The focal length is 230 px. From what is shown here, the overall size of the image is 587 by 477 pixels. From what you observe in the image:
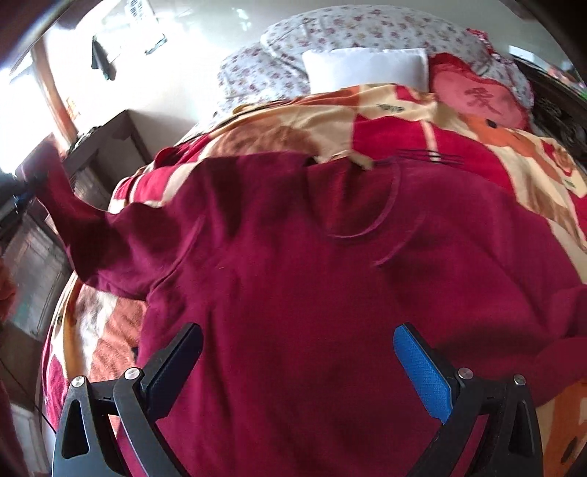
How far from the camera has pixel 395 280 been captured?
151mm

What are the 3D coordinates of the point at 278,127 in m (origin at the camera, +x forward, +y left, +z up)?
(0.315, 0.026, 0.211)

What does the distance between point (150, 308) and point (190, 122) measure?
1.445m

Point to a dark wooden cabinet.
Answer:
(106, 154)

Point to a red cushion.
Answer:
(477, 98)

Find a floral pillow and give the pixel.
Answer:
(349, 29)

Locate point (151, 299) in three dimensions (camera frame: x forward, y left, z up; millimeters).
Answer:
(198, 149, -40)

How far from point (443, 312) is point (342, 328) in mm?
73

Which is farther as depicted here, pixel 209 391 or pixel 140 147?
pixel 140 147

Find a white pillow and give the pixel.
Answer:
(367, 68)

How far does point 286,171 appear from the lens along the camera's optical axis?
8.24 inches

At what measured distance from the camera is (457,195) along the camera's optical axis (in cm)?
15.0

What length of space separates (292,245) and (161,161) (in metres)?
0.430

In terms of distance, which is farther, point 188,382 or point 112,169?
point 112,169

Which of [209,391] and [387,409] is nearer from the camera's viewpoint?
[387,409]

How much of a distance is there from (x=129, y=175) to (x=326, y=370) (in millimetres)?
2168

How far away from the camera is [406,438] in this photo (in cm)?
9.9

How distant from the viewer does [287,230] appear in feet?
0.662

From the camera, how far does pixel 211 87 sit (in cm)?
94.8

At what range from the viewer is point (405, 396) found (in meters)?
0.115

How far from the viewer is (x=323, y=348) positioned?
0.150 meters

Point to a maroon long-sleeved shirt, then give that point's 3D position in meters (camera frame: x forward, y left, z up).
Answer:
(293, 257), at (0.193, 0.001, 0.003)
